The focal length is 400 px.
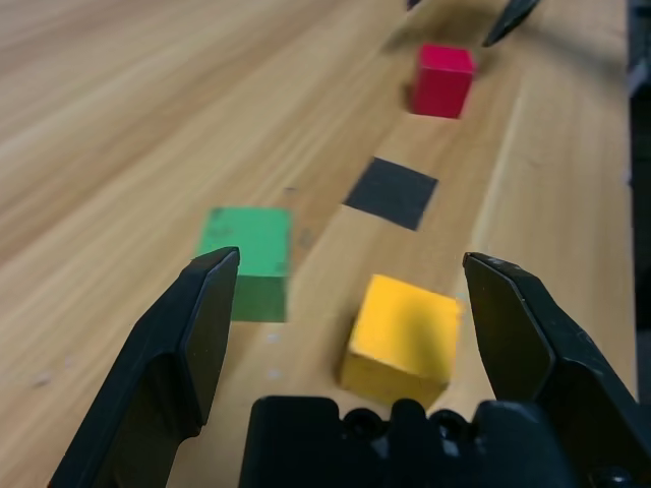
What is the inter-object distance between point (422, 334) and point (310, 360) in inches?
2.23

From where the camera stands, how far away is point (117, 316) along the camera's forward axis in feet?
0.63

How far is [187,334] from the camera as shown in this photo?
79 millimetres

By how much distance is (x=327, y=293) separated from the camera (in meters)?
0.21

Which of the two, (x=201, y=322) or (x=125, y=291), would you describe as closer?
(x=201, y=322)

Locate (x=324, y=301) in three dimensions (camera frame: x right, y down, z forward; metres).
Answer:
(0.000, 0.028, 0.205)

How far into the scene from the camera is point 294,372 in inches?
7.04

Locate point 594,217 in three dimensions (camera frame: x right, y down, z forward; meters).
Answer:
(0.172, -0.019, 0.255)

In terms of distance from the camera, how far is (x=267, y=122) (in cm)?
30.5

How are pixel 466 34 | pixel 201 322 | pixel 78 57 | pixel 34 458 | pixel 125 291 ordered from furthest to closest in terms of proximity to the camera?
1. pixel 466 34
2. pixel 78 57
3. pixel 125 291
4. pixel 34 458
5. pixel 201 322

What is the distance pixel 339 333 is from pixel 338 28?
0.36m

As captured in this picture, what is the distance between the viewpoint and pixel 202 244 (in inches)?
6.83

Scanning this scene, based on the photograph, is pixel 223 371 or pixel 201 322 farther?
pixel 223 371

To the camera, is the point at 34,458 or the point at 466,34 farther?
the point at 466,34

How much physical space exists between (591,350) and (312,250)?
16.1cm

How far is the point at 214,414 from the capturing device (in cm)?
16.6

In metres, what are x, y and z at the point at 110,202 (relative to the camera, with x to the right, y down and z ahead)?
(-0.131, -0.027, 0.243)

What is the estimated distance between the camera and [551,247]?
236mm

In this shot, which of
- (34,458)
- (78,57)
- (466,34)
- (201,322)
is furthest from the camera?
(466,34)

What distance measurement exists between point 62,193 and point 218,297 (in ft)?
0.67

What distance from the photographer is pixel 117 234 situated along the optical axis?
0.744 feet

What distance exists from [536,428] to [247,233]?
141 millimetres

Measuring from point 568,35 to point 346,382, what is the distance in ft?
1.58
